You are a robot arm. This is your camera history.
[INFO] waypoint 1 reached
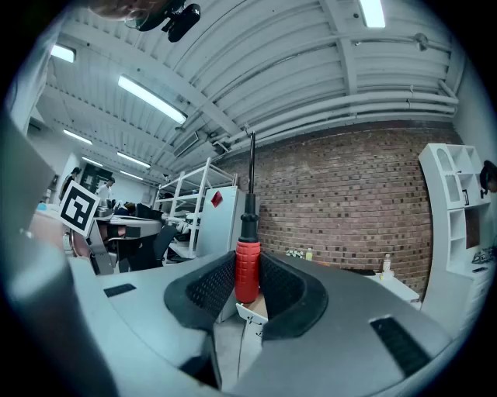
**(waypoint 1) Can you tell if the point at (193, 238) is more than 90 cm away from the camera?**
yes

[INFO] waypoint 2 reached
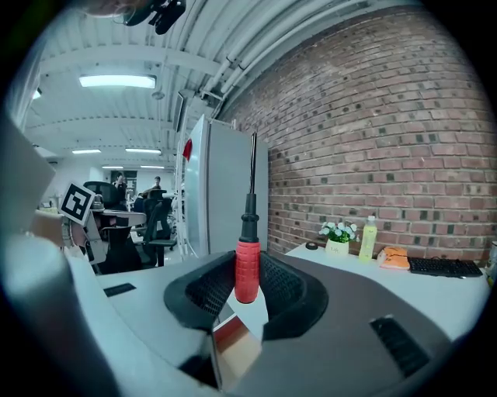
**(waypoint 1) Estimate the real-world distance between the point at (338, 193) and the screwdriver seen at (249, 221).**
138 cm

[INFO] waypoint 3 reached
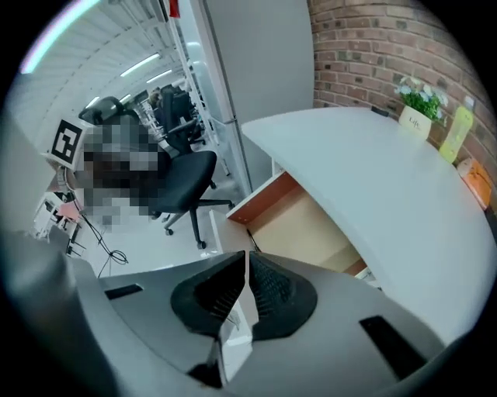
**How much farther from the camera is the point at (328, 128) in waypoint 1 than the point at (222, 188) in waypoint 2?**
63 cm

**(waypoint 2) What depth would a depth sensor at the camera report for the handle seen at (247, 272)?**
10 cm

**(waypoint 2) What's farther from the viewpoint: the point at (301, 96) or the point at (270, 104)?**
the point at (270, 104)

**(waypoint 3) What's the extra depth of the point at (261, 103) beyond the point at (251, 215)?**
6 cm

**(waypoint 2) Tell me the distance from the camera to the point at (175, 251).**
185 cm

